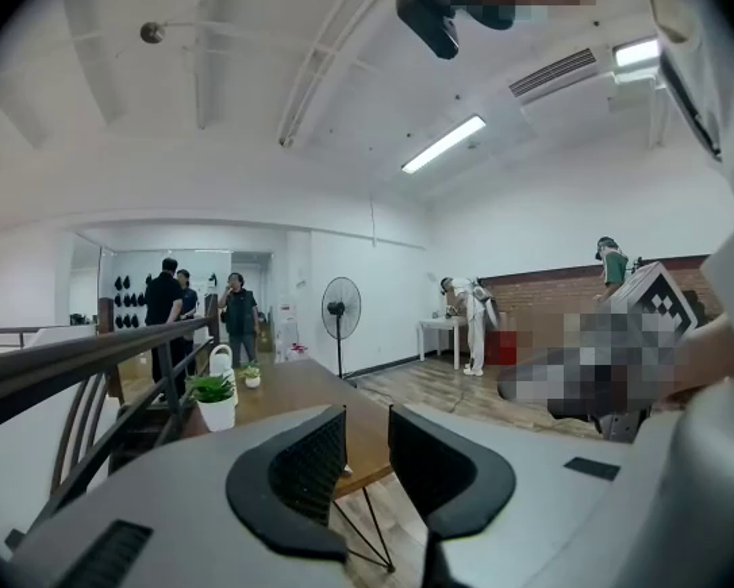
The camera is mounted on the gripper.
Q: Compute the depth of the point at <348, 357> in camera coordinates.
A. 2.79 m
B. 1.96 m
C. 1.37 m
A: A
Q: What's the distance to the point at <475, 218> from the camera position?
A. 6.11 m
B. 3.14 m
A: B
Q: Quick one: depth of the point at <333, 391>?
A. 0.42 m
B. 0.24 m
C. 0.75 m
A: C
